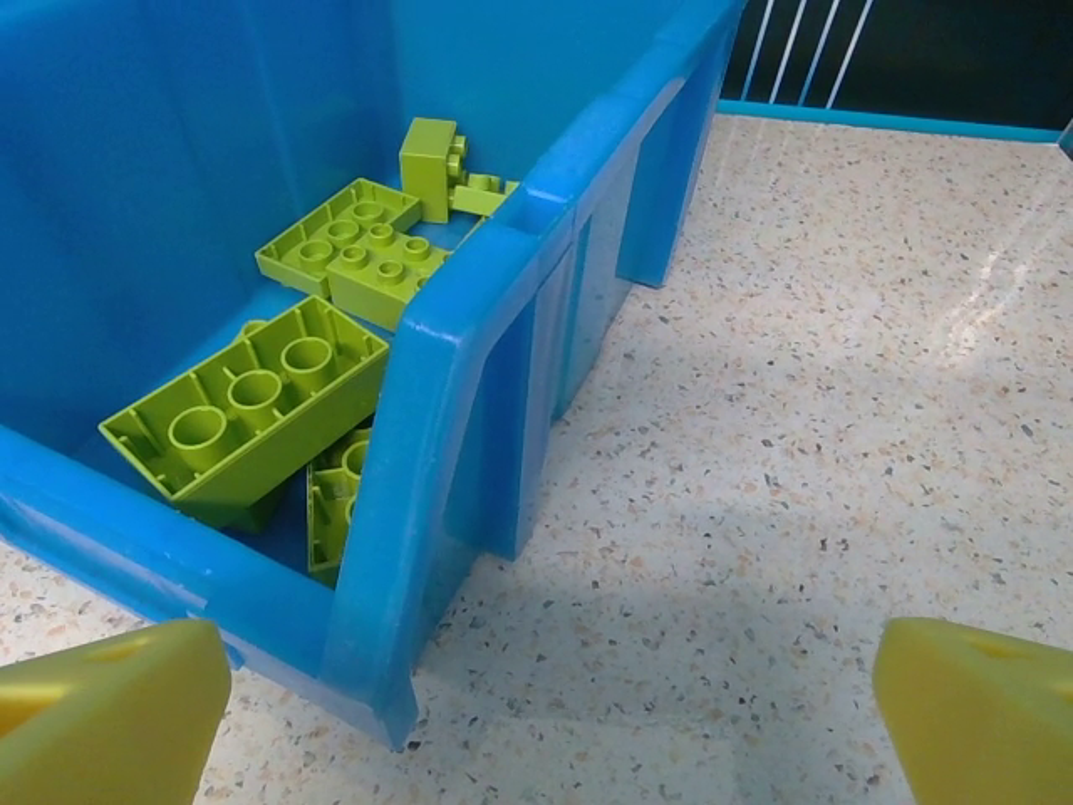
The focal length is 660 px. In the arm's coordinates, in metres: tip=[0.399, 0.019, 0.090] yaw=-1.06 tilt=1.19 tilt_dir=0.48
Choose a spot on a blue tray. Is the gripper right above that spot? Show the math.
Blue tray: at (173, 129)
Spot straight below the gripper: (523, 785)
Gap right in the picture ≈ -0.110 m
Gap up in the picture ≈ 0.154 m
Picture right, in the arm's axes = (cos(yaw), sin(yaw)) = (cos(-1.06), sin(-1.06)) = (0.489, -0.872)
Picture up, in the arm's axes = (-sin(yaw), cos(yaw)) = (0.872, 0.489)
Move = gap right · picture right + gap up · picture up = -0.110 · (0.489, -0.872) + 0.154 · (0.872, 0.489) = (0.080, 0.171) m
New position = tip + move = (0.399, 0.019) + (0.080, 0.171) = (0.479, 0.190) m
Distance to move = √(0.080² + 0.171²) = 0.189 m
Lined up (within 0.02 m)? 0.189 ≥ 0.02, so no
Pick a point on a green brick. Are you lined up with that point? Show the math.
Green brick: at (218, 436)
Spot straight below the gripper: (523, 785)
Gap right in the picture ≈ -0.074 m
Gap up in the picture ≈ 0.061 m
Picture right, in the arm's axes = (cos(yaw), sin(yaw)) = (cos(-1.06), sin(-1.06)) = (0.489, -0.872)
Picture up, in the arm's axes = (-sin(yaw), cos(yaw)) = (0.872, 0.489)
Move = gap right · picture right + gap up · picture up = -0.074 · (0.489, -0.872) + 0.061 · (0.872, 0.489) = (0.017, 0.094) m
New position = tip + move = (0.399, 0.019) + (0.017, 0.094) = (0.416, 0.113) m
Distance to move = √(0.017² + 0.094²) = 0.096 m
Lined up (within 0.02 m)? 0.096 ≥ 0.02, so no
